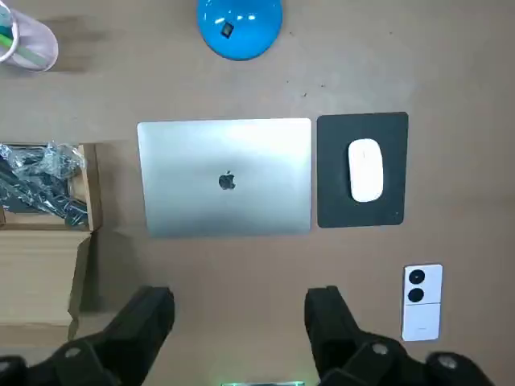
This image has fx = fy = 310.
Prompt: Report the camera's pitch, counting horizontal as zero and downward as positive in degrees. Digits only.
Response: 79

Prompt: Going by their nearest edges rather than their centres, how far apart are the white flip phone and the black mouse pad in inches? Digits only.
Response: 3.6

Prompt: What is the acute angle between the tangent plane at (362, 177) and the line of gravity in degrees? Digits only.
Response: 83

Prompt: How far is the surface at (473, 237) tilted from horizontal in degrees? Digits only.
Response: 0

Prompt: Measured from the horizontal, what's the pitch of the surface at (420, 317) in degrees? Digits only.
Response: 0

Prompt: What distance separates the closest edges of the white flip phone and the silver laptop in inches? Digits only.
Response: 8.2

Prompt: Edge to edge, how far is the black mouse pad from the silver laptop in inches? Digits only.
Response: 0.5

